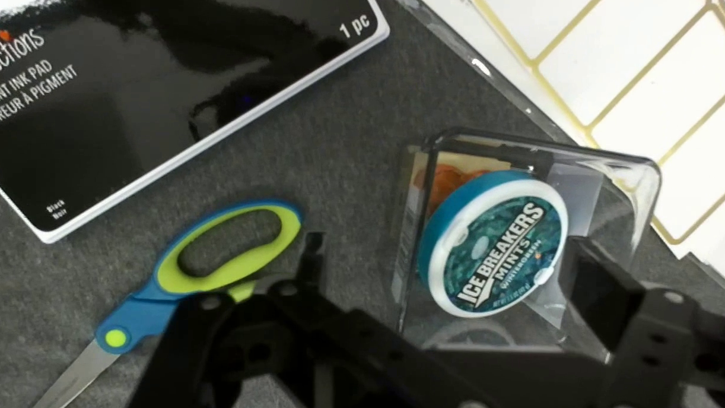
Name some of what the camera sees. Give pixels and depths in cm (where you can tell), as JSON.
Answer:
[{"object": "mint tin", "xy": [498, 254], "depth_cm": 20.7}, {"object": "clear container", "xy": [582, 151]}]

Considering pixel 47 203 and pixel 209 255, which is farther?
pixel 209 255

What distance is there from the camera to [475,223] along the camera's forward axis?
19.2 centimetres

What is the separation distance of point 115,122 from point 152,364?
0.151 m

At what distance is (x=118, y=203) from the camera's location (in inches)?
8.23

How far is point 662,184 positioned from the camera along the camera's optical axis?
269 mm

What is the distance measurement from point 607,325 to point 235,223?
17.6 centimetres

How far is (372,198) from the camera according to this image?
24.3 centimetres

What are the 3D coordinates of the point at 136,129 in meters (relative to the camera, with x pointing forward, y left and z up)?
(0.204, 0.105, 0.034)

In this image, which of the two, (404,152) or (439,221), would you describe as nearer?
(439,221)

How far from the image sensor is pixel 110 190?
20.6 cm

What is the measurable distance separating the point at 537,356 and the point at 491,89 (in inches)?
6.98

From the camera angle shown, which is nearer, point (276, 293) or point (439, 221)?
point (276, 293)

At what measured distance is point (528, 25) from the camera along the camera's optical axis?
0.234 meters

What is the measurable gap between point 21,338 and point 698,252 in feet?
1.333

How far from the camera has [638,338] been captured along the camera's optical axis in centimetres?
9.0

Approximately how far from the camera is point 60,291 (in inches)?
9.02

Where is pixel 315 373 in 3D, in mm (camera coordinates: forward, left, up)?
(98, 11, -38)
